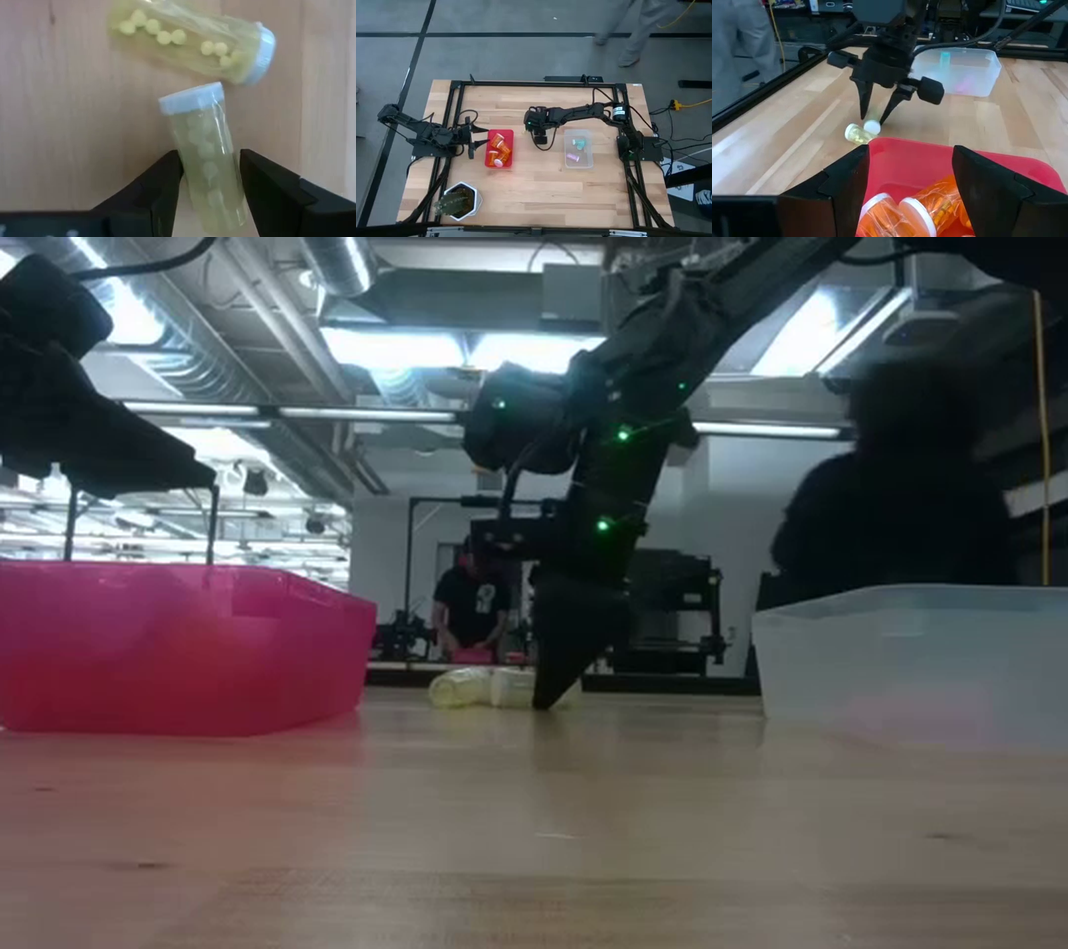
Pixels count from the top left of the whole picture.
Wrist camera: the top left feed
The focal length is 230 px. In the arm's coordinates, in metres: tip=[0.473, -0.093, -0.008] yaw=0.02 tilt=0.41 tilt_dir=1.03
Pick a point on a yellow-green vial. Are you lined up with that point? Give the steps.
Yellow-green vial: pixel (205, 157)
Where the gripper would land: (211, 160)
Offset right in the image ≈ -0.008 m
Offset up in the image ≈ 0.004 m
Image right, in the arm's axes = (cos(yaw), sin(yaw)) = (cos(0.02), sin(0.02)) = (1.000, 0.020)
Image up, in the arm's axes = (-sin(yaw), cos(yaw)) = (-0.020, 1.000)
Move = offset right × image right + offset up × image up = -0.008 × (1.000, 0.020) + 0.004 × (-0.020, 1.000) = (-0.008, 0.004) m
New position = tip + move = (0.473, -0.093) + (-0.008, 0.004) = (0.465, -0.089) m
Distance to move = √((-0.008)² + 0.004²) = 0.009 m
Lined up (within 0.02 m)? 0.009 < 0.02, so yes
